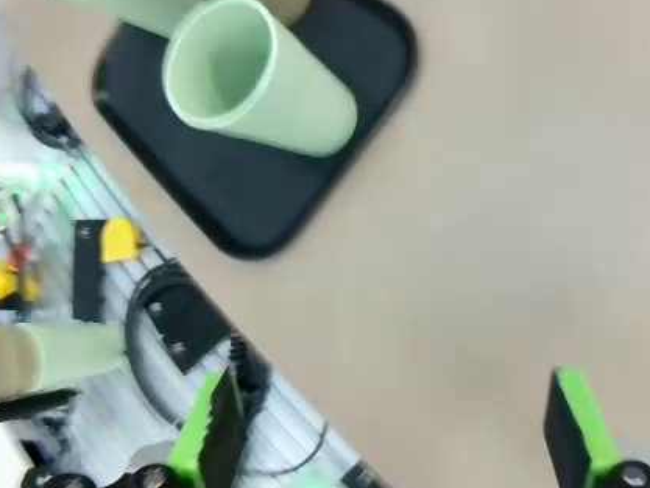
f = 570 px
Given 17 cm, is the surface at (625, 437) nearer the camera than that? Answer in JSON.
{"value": false}
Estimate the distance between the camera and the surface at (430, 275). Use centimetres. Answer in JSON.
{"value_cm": 44.4}
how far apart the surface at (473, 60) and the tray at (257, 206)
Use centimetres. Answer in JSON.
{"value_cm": 22.7}
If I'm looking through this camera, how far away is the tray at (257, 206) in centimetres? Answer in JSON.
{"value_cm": 50.7}
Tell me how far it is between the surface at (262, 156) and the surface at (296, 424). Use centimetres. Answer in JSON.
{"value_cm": 32.6}
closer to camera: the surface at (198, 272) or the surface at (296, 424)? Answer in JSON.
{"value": "surface at (198, 272)"}
